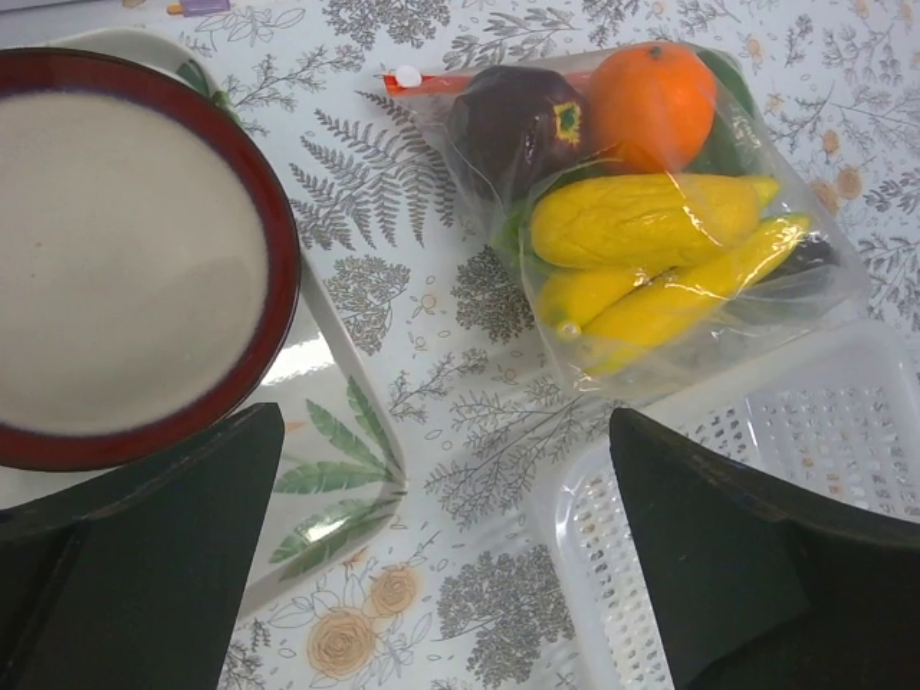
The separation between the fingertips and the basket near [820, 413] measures 40.2 cm.
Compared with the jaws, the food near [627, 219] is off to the right.
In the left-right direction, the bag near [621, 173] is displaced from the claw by 9.4 cm to the right.
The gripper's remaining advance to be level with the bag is 18.7 cm.
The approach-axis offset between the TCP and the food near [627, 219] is 15.3 cm.
